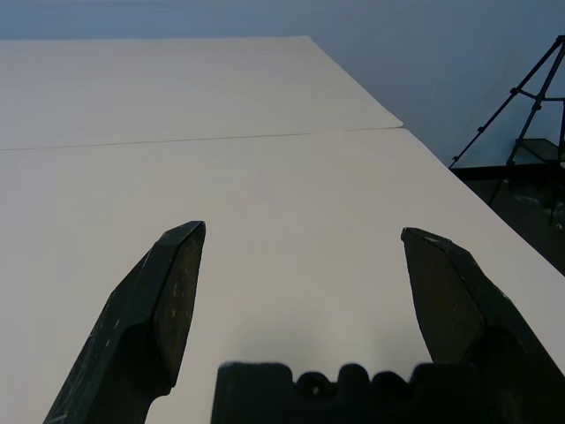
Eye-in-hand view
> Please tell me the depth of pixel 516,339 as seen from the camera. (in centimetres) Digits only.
7.4
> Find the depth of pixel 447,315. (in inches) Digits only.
3.8
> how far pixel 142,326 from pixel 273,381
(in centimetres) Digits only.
3.1
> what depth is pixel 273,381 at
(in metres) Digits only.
0.063
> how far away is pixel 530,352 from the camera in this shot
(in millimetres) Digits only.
71
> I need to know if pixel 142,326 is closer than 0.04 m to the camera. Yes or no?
No.
